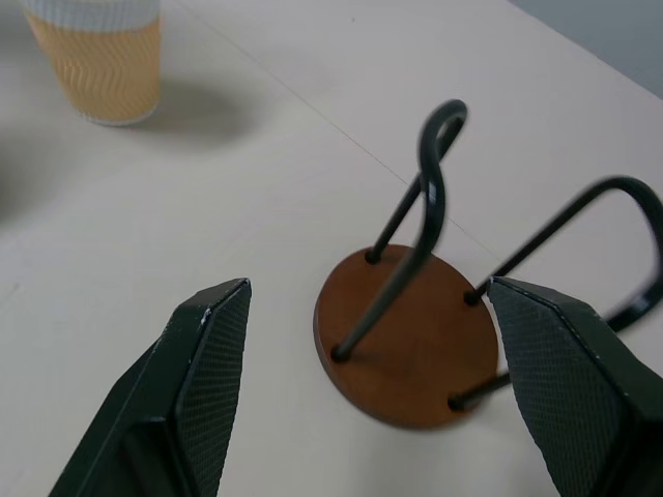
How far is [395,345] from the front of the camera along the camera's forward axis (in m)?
0.22

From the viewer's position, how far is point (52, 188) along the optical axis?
0.23 meters

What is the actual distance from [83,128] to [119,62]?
5.7 centimetres

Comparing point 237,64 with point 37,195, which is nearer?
point 37,195

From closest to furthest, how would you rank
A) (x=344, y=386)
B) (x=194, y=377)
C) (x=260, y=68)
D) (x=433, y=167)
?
(x=194, y=377) → (x=433, y=167) → (x=344, y=386) → (x=260, y=68)

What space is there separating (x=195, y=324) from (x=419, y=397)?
0.529ft

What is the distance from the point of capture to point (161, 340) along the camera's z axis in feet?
0.23

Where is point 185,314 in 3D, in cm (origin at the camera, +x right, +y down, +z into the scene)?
(-2.6, 1.2, 7.7)

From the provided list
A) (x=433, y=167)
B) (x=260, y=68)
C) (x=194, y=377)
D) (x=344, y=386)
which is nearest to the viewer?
(x=194, y=377)

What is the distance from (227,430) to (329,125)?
0.27 m

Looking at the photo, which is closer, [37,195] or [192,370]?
[192,370]

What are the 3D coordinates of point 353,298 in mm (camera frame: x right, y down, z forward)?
(15, 28, 227)

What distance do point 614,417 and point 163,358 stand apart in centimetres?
7.1

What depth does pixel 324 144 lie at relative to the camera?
30.1 centimetres

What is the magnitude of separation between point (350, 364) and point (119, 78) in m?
0.21

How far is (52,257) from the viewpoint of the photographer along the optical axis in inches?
8.07

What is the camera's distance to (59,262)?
0.670 ft

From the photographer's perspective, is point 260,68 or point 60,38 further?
point 260,68

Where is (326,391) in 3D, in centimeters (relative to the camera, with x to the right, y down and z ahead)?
(0.0, 7.2, 20.5)

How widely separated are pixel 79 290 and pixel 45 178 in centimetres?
7.8

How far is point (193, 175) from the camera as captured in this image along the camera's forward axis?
0.844 ft

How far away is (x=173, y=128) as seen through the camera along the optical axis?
0.901 feet

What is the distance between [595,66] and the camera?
1.616ft
